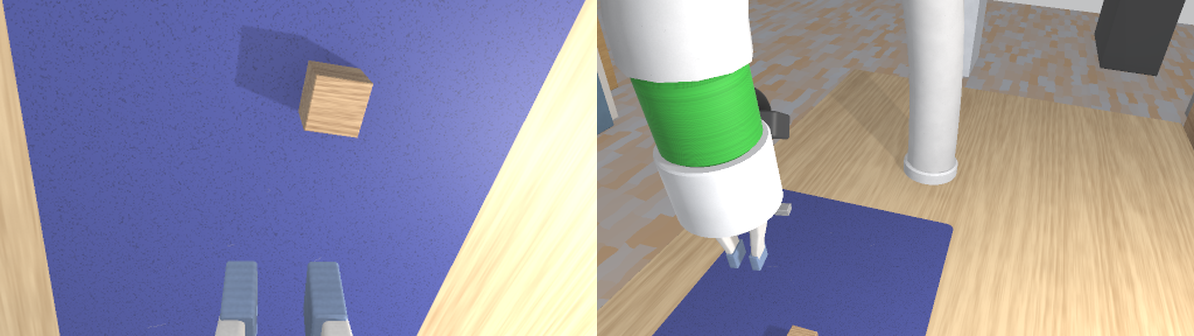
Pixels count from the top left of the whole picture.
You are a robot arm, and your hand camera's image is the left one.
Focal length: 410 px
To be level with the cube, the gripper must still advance 0.112 m.
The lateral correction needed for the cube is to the right.
